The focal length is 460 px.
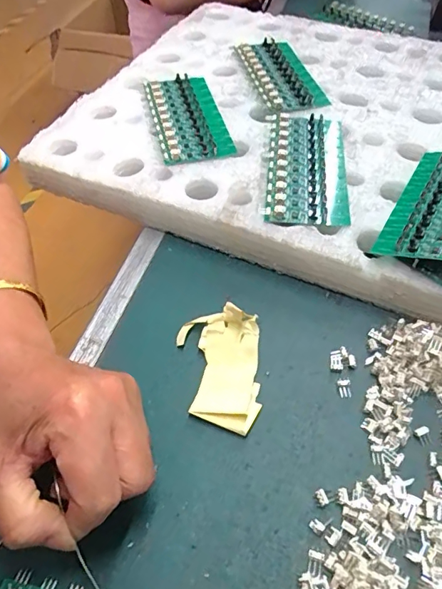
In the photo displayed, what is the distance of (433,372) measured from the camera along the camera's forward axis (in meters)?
0.286

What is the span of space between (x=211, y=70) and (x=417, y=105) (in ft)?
0.706

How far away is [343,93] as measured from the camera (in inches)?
18.11

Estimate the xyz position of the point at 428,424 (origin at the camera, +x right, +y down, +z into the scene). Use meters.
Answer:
(0.122, 0.076, 0.272)

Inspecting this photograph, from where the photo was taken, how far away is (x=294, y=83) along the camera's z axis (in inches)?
18.11

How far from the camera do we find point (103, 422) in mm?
213

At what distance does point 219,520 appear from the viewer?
0.246 meters

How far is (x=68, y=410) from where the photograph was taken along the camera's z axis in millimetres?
206

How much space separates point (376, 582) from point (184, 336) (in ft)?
0.577

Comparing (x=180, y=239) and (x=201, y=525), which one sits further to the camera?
(x=180, y=239)

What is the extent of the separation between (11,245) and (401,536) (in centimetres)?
29.5

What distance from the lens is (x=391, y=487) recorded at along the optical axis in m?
0.247

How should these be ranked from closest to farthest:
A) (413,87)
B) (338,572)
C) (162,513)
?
(338,572) < (162,513) < (413,87)

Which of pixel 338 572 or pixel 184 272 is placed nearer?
pixel 338 572

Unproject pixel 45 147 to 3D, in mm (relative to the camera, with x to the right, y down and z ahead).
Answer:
(-156, -131, 414)

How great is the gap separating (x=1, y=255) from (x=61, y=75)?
4.784ft

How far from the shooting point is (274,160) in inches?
14.80

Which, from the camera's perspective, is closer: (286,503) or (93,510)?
(93,510)

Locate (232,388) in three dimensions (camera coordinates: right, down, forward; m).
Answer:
(0.007, 0.058, 0.285)

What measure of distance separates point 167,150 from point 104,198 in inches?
2.59

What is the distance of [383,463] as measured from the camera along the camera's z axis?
0.852 feet

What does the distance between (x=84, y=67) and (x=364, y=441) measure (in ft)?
5.258

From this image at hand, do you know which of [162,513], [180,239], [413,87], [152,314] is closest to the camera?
[162,513]
